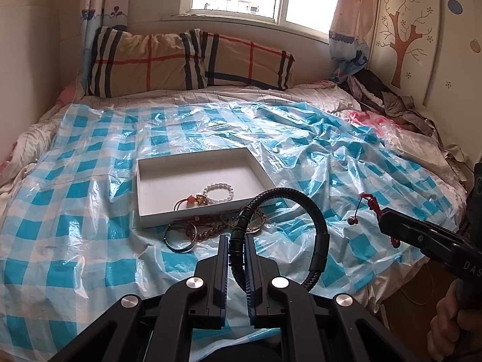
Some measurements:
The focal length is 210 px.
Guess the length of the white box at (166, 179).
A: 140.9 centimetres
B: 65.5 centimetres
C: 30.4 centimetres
C
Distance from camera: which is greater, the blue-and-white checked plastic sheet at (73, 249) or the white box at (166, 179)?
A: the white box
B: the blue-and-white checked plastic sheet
A
